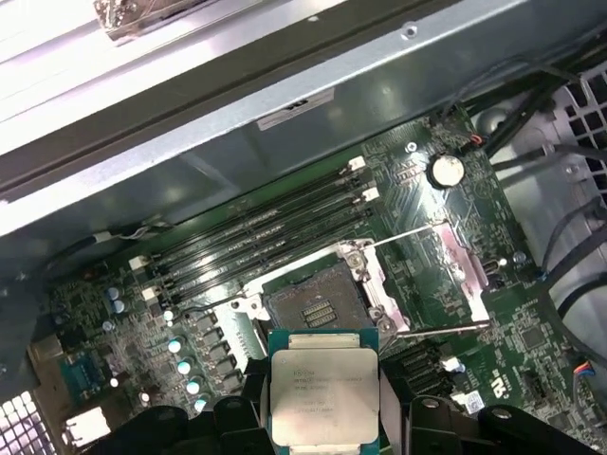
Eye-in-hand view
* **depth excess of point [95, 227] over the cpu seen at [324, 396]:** 3 cm
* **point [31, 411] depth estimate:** 20 cm
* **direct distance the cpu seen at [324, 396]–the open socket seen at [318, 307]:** 10 cm
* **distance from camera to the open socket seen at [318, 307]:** 24 cm
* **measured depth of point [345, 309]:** 24 cm
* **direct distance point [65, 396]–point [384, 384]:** 21 cm
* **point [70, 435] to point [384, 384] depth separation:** 8 cm
